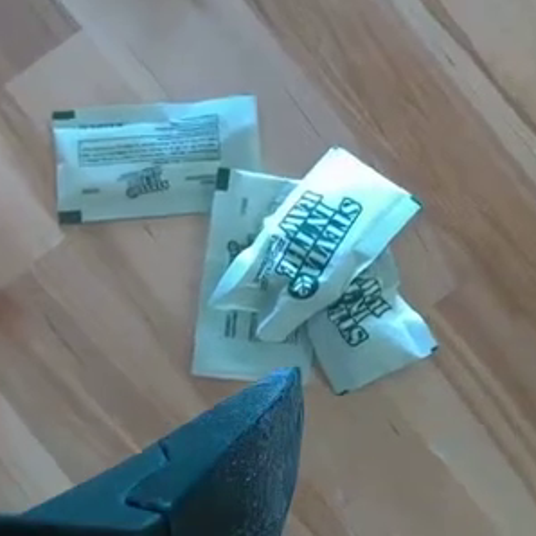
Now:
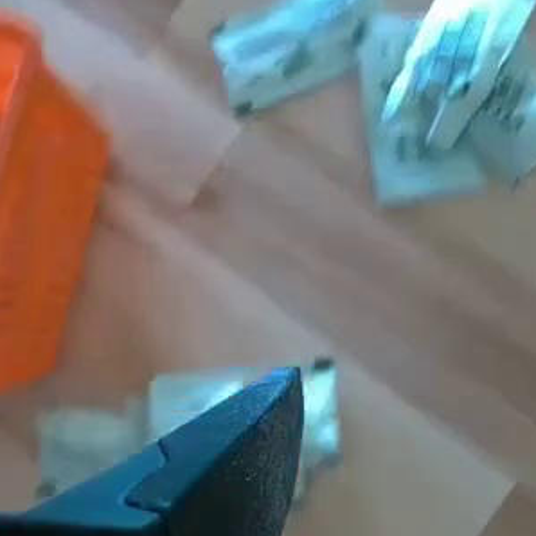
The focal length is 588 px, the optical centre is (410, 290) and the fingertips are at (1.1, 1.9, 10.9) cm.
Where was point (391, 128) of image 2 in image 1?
[221, 306]
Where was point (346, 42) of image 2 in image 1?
[207, 179]
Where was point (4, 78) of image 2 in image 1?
out of view
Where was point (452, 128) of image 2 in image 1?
[287, 323]
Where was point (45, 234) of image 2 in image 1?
out of view
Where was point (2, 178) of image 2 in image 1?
out of view
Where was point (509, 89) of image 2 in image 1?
[360, 299]
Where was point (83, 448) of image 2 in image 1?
out of view
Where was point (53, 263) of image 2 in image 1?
out of view
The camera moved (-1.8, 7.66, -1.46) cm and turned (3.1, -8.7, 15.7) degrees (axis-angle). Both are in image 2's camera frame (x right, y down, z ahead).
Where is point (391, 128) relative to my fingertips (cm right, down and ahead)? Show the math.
In image 1: (221, 306)
Lens distortion: small
Corrected for the turn = (221, 306) rotated by (-3.1, 8.7, -15.7) degrees = (329, 374)
Disparity in y = 374 - 128 = 246 px
Pixels from centre = 374 - 290 = 84 px
Depth = (focal length × move down - pixels from centre × move ahead) / disparity = (588 × 7.66 - 84 × (-1.46)) / 246 = (4504.08 - (-122.64)) / 246 = 4626.72 / 246 = 18.8 cm
Right of the camera = (x - centre x) × depth / focal length = (391 - 410) × 18.8 / 588 = -0.6 cm
Down from the camera = (y - centre y) × depth / focal length = (128 - 290) × 18.8 / 588 = -5.2 cm
From the fingertips = (right, down, depth) - fingertips = (-0.6, -5.2, 18.8) - (1.1, 1.9, 10.9) = (-1.7, -7.1, 7.9) cm
Would closing now pinch that exact spot? no
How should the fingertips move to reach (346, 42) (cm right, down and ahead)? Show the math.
In image 1: (207, 179)
Lens distortion: small
Corrected for the turn = (207, 179) rotated by (-3.1, 8.7, -15.7) degrees = (286, 259)
Disparity in y = 259 - 42 = 217 px
Pixels from centre = 259 - 290 = -31 px
Depth = (focal length × move down - pixels from centre × move ahead) / disparity = (588 × 7.66 - (-31) × (-1.46)) / 217 = (4504.08 - 45.26) / 217 = 4458.82 / 217 = 20.5 cm
Right of the camera = (x - centre x) × depth / focal length = (346 - 410) × 20.5 / 588 = -2.2 cm
Down from the camera = (y - centre y) × depth / focal length = (42 - 290) × 20.5 / 588 = -8.6 cm
From the fingertips = (right, down, depth) - fingertips = (-2.2, -8.6, 20.5) - (1.1, 1.9, 10.9) = (-3.3, -10.5, 9.6) cm
Would closing now pinch that exact spot? no
